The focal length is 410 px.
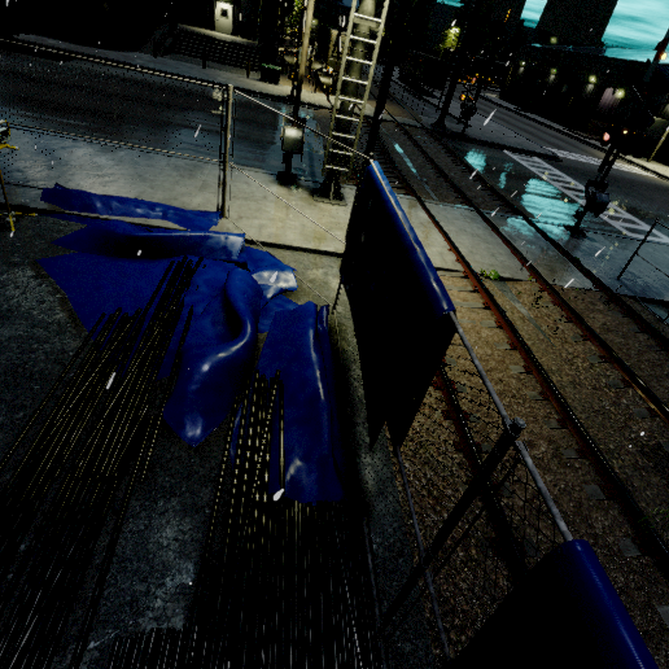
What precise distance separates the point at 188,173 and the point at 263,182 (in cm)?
227

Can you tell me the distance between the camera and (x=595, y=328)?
32.4 feet

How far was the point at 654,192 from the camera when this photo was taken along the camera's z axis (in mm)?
27521

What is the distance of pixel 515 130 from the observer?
128 feet

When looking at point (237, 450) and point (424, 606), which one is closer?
point (424, 606)

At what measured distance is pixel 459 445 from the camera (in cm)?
609

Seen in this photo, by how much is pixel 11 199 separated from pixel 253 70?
98.5ft

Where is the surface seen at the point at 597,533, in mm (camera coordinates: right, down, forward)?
(3427, 2568, 5500)

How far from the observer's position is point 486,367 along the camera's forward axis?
25.7 ft

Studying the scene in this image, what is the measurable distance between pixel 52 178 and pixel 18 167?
96 centimetres

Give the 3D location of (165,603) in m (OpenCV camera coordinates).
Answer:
(-1.60, 2.54, 4.20)

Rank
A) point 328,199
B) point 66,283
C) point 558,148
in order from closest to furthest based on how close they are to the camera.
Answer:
point 66,283, point 328,199, point 558,148

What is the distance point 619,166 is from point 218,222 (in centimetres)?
3804

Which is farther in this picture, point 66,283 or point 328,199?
point 328,199

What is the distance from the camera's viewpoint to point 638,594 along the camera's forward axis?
16.3ft

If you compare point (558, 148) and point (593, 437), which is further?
point (558, 148)

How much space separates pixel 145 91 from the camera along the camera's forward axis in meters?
20.7

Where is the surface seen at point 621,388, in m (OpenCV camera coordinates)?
(5.70, 1.04, 8.14)

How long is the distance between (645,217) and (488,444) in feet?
72.3

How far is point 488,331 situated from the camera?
888 centimetres

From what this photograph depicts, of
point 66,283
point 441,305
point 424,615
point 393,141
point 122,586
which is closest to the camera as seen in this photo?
point 441,305

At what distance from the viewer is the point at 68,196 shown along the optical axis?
939 centimetres

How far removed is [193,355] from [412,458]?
3418mm
